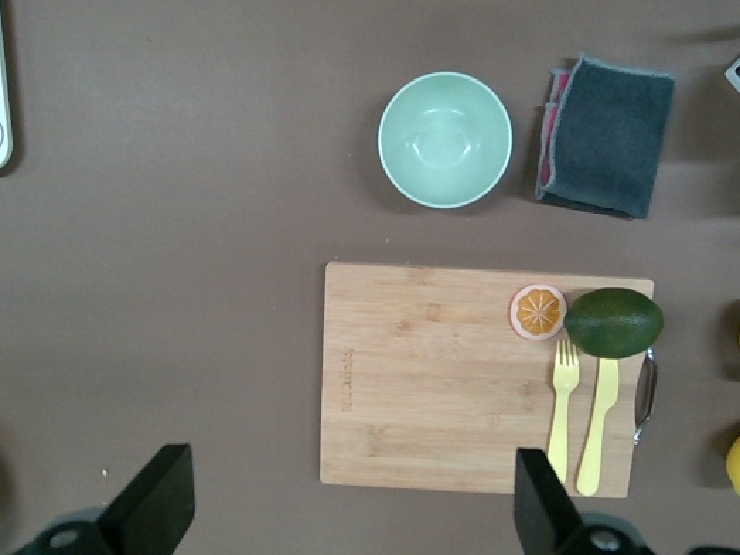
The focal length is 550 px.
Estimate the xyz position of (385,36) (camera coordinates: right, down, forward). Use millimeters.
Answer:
(15, -237, 528)

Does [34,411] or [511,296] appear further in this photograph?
[34,411]

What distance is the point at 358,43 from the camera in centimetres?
53.1

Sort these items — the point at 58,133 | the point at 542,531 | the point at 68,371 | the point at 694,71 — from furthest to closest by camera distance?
1. the point at 68,371
2. the point at 58,133
3. the point at 694,71
4. the point at 542,531

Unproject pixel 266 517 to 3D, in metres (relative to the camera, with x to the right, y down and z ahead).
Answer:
(-0.114, 0.266, 0.618)

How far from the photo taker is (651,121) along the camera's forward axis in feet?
1.67

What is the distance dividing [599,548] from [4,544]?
75.2cm

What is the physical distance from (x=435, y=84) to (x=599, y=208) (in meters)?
0.21

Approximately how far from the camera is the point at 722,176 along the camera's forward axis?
52.7 centimetres

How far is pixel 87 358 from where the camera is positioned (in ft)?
1.98

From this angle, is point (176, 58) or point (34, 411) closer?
point (176, 58)

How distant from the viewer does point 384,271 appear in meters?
0.55

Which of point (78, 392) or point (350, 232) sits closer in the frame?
point (350, 232)

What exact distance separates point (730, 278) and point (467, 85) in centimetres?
33.7

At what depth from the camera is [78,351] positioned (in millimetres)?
601

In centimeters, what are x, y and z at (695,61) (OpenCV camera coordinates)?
(31.9, -21.1, 51.2)

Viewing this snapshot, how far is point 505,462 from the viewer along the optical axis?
0.58 meters

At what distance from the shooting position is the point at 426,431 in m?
0.58

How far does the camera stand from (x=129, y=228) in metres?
0.58

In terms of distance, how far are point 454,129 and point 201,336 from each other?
0.34 m

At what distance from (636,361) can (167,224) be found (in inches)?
19.80

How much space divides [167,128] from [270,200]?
126 mm

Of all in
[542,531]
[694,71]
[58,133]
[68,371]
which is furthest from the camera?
[68,371]
